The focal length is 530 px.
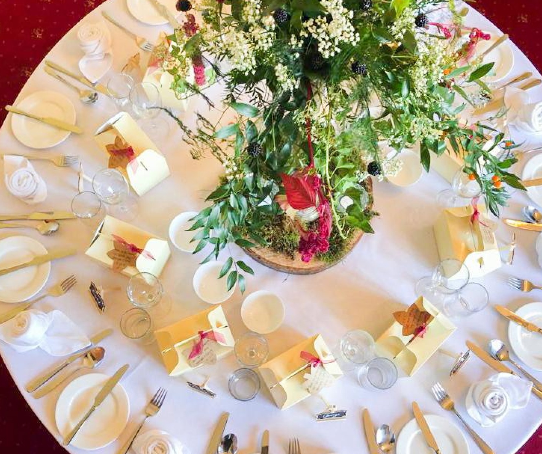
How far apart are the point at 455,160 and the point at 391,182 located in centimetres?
25

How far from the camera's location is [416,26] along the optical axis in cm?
130

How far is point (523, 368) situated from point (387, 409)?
0.51m

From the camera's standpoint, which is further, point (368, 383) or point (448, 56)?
point (368, 383)

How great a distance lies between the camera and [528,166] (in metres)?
2.05

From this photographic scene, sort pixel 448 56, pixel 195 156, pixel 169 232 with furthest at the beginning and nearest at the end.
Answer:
pixel 169 232
pixel 195 156
pixel 448 56

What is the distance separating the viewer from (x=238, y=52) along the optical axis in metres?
1.20

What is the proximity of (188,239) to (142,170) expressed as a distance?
29 cm

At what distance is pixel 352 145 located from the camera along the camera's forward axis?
1479mm

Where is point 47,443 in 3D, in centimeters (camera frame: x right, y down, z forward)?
(-111, 108, 269)

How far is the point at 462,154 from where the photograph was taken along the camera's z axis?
5.99 ft

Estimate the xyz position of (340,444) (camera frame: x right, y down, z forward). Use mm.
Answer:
(222, 698, 1691)

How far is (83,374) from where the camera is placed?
175cm

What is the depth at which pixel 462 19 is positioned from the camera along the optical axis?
169cm

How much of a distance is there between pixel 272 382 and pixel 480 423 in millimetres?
697

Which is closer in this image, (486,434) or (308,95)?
(308,95)

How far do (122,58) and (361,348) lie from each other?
1.46 m

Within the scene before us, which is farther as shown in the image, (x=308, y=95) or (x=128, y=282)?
(x=128, y=282)

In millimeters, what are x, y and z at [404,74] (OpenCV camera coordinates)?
(321, -368, 1272)

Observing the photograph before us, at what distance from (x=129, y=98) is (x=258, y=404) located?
1225mm

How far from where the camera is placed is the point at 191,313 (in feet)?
6.10

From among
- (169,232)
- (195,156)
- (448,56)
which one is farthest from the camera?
(169,232)

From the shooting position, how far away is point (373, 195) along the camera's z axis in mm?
2043
